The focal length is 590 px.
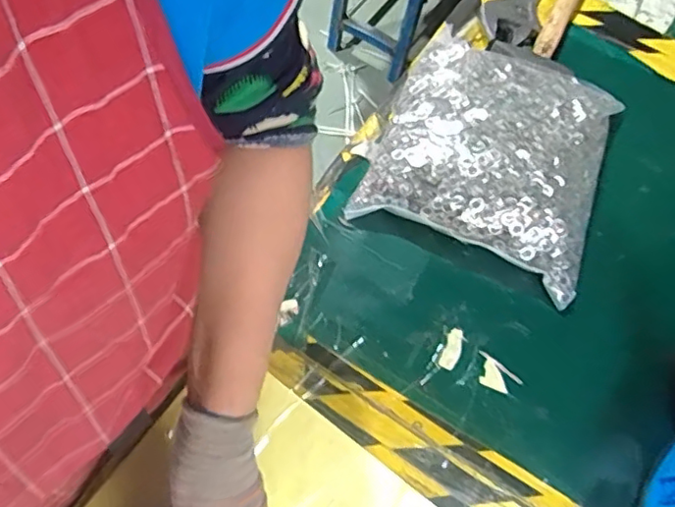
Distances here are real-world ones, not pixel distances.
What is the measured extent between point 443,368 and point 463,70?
0.333 m

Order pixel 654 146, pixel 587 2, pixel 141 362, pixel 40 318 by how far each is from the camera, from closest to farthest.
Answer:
1. pixel 40 318
2. pixel 141 362
3. pixel 654 146
4. pixel 587 2

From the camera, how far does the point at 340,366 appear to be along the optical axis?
0.571 meters

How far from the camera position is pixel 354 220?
63.6 centimetres

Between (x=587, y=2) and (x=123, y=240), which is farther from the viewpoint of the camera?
(x=587, y=2)

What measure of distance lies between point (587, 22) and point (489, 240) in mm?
382

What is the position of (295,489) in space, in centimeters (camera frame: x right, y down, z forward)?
(-3.7, 20.3, 51.7)

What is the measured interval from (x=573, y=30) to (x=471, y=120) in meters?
0.261

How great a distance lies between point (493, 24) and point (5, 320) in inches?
27.19

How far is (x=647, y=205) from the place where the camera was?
676mm

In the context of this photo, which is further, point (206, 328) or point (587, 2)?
point (587, 2)

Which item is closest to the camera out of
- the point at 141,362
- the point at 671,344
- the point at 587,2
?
the point at 141,362

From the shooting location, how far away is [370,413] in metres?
0.555

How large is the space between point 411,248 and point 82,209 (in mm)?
443

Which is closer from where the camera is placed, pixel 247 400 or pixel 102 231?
pixel 102 231

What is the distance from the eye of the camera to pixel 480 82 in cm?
67.2

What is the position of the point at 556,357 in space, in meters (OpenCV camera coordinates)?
(0.208, 0.099, 0.601)

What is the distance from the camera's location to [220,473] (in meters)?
0.368

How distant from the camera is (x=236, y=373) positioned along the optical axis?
0.378 m

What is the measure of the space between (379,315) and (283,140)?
0.898 feet

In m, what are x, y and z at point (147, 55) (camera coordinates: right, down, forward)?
(-0.070, -0.073, 0.210)

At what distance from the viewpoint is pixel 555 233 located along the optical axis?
61.1 centimetres

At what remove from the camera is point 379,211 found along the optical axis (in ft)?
2.102
